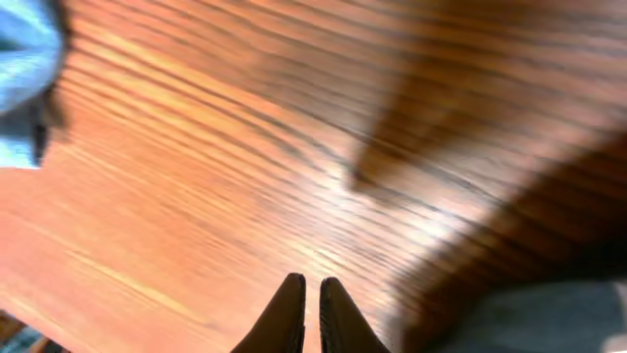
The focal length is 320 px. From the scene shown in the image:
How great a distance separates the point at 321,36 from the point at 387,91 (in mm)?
23

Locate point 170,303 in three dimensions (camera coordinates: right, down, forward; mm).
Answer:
(-96, 84, 211)

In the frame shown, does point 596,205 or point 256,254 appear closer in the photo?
point 596,205

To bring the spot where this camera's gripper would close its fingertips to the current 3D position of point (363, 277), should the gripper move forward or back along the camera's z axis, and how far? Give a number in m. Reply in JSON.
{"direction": "forward", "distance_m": 0.034}

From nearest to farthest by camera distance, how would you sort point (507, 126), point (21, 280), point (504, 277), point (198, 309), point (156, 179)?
1. point (507, 126)
2. point (504, 277)
3. point (156, 179)
4. point (198, 309)
5. point (21, 280)

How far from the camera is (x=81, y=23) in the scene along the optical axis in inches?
4.52

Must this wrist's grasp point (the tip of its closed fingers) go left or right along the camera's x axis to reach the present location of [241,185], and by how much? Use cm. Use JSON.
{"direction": "left", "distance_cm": 2.8}

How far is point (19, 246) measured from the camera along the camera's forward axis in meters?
0.261

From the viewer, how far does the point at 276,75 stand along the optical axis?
9.8 cm

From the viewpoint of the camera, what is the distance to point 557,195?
8.6 centimetres

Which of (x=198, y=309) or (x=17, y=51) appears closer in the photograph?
(x=17, y=51)

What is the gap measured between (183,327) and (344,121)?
0.672 feet

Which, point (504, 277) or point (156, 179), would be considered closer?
point (504, 277)

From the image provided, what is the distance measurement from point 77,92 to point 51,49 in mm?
24

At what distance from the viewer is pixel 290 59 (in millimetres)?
93

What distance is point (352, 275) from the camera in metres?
0.131

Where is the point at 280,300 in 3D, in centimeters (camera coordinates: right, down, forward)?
(-0.8, 2.9, 7.4)

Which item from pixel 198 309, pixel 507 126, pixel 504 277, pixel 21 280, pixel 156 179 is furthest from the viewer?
pixel 21 280

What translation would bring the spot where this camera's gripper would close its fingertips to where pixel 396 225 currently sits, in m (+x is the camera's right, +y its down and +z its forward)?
(0.029, -0.017, 0.015)

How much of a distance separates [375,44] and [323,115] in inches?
1.02

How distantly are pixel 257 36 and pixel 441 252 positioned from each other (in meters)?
0.092

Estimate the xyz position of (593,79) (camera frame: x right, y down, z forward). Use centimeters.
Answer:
(6.2, -2.2, 7.0)

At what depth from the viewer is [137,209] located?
0.544 feet

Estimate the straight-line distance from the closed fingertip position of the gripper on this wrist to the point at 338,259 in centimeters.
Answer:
3.6

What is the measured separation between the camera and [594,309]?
0.314 ft

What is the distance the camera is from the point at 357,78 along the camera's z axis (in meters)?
0.089

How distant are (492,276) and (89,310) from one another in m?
0.326
